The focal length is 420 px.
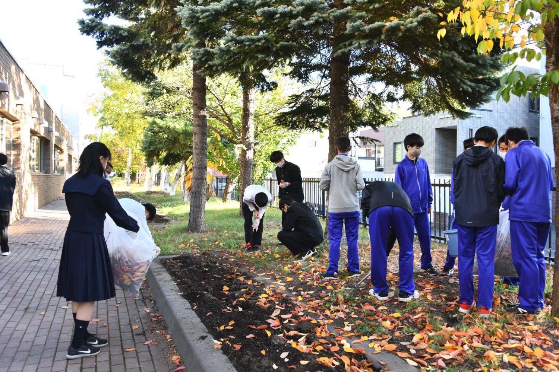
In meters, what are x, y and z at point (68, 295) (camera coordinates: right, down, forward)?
(-1.86, 0.97, 3.71)

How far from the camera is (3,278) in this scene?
6.43 metres

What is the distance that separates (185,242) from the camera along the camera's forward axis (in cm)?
880

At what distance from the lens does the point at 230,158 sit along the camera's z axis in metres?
17.8

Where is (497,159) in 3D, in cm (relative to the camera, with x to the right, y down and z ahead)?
(207, -25, 398)

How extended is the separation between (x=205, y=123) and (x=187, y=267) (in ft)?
14.6

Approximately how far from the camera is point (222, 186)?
1435 inches

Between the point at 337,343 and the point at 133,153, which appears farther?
the point at 133,153

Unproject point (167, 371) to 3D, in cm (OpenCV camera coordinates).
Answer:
(-94, 156, 355)

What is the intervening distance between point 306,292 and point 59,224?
36.4 ft

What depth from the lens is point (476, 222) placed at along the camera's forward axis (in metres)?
3.88

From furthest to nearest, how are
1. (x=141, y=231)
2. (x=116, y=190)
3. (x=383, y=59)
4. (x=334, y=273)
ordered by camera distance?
(x=116, y=190)
(x=383, y=59)
(x=334, y=273)
(x=141, y=231)

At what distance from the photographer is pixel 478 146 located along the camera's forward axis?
4062 mm

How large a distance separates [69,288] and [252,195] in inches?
151

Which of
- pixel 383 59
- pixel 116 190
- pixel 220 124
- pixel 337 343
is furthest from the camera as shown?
pixel 116 190

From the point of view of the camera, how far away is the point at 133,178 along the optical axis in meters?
78.4

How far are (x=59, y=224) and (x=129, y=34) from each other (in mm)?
7163

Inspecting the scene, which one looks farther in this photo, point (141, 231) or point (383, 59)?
point (383, 59)

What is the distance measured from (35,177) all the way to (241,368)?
17803 millimetres

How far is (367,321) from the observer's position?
4008 mm

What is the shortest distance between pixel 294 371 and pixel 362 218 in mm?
9694

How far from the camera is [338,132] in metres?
7.52

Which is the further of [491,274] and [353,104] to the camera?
[353,104]
